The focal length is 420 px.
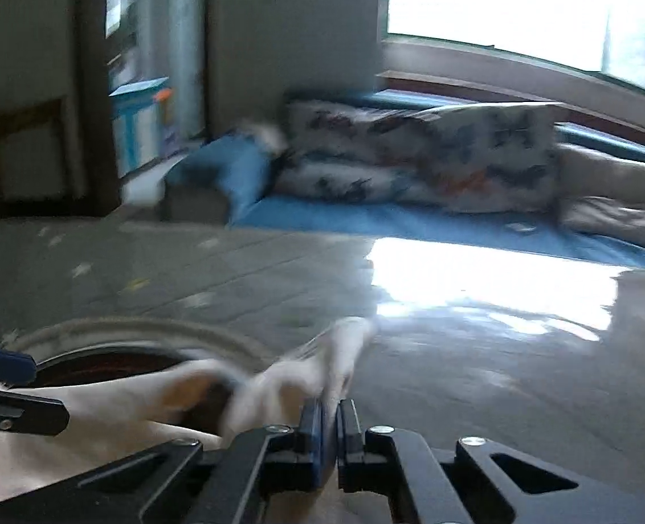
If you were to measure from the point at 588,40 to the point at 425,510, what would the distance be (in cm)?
300.3

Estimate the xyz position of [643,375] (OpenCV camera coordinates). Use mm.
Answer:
(233, 75, 233)

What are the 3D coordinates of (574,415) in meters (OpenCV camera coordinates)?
(0.151, 0.088, 0.208)

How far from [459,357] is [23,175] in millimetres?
2289

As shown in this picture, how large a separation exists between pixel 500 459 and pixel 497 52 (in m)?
2.581

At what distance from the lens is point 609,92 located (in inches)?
79.93

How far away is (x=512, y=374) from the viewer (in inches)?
9.51

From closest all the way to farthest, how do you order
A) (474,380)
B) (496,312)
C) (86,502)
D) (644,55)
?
(86,502), (474,380), (496,312), (644,55)

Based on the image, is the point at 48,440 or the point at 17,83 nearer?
the point at 48,440

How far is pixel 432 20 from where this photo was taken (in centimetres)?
222.2

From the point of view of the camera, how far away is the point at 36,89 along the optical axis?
161.4cm

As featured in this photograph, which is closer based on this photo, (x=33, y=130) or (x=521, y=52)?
(x=33, y=130)

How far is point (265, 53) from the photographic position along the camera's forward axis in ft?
5.834

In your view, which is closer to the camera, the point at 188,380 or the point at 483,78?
the point at 188,380

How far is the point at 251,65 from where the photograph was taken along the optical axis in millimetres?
1809

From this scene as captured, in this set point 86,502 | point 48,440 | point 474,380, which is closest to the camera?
point 86,502

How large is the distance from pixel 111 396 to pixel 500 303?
27.6 centimetres

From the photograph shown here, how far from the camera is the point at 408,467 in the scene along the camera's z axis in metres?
0.075

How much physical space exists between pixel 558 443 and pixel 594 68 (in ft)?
9.422

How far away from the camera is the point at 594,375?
23.7 cm

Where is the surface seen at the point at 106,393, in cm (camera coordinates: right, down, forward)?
(-10.1, 5.9, 17.1)

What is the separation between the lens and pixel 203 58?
1.819 m

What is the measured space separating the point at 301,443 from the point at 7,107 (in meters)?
2.325
